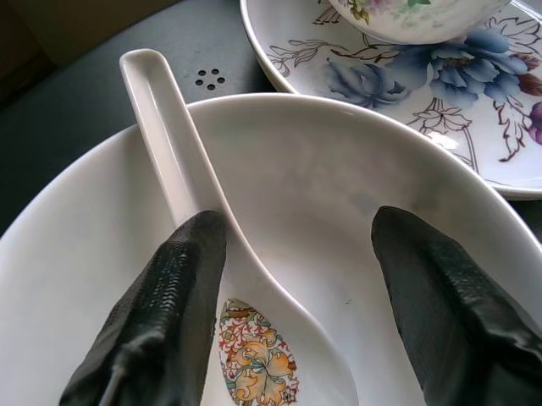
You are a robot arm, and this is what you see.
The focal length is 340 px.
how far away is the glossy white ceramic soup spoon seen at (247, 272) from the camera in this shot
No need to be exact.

5 in.

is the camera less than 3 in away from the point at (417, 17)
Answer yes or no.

No.

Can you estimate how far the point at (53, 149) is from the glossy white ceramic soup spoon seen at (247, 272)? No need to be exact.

4 in.

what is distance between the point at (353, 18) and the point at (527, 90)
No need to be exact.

4 in.

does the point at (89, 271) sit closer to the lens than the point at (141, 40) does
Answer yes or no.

Yes.

